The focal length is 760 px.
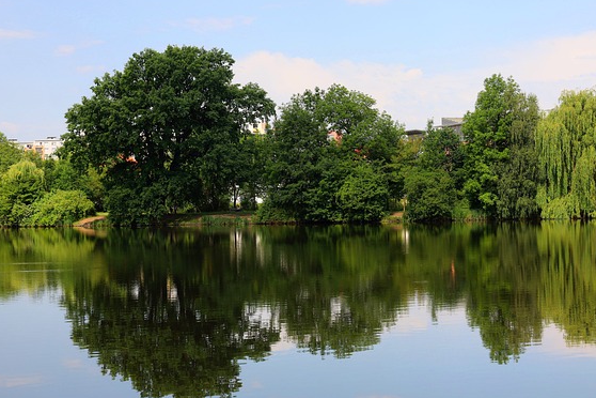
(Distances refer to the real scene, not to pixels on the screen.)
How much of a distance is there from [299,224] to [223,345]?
161 ft

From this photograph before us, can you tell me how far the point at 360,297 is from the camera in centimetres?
1797

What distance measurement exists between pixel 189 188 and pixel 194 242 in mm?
19817

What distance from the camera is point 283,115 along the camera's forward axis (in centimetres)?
6168

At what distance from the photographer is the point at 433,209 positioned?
5809cm

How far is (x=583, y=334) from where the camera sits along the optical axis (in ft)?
43.6

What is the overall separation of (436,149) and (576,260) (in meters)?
37.6

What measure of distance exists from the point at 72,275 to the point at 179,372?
47.3 ft

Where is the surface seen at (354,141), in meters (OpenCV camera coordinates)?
(4.70, -4.79, 63.39)

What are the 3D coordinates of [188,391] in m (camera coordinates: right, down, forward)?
(-1.53, 2.68, 10.63)

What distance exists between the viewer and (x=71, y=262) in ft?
96.8

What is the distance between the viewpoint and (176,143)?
195ft

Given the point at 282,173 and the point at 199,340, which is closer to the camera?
the point at 199,340

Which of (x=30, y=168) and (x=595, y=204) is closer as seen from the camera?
(x=595, y=204)

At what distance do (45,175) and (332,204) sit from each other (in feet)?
87.8

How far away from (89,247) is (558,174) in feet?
107

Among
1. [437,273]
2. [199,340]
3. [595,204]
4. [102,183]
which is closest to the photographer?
[199,340]

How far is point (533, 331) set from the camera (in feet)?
44.8

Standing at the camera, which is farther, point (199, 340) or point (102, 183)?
point (102, 183)

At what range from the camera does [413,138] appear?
77203 millimetres

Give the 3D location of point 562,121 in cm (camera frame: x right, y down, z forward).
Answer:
(1881, -551, 5348)

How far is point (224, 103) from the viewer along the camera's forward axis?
60695 mm

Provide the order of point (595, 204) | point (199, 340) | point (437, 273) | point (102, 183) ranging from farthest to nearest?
point (102, 183) → point (595, 204) → point (437, 273) → point (199, 340)
